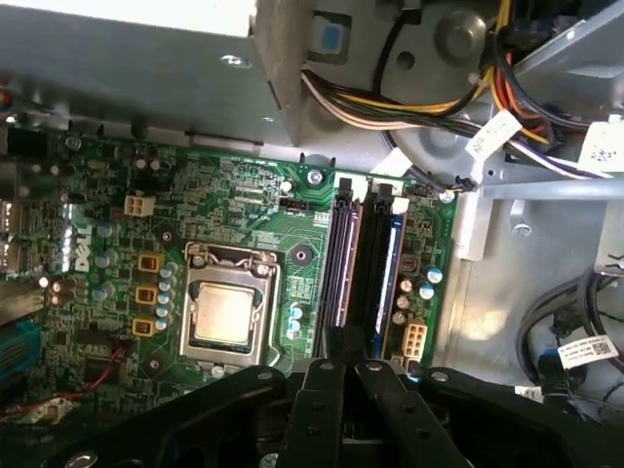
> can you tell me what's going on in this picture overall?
it's a look inside an opened computer case, with a green dell motherboard, an exposed processor and memory slots. bundles of cables with white labels run along the top and right side. a black gripper reaches in from the bottom edge near the memory slots.
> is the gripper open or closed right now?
it looks closed or nearly so
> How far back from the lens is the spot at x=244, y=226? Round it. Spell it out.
Twenty-one centimetres
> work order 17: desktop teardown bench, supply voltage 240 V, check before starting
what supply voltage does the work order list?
240 V
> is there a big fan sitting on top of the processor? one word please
no
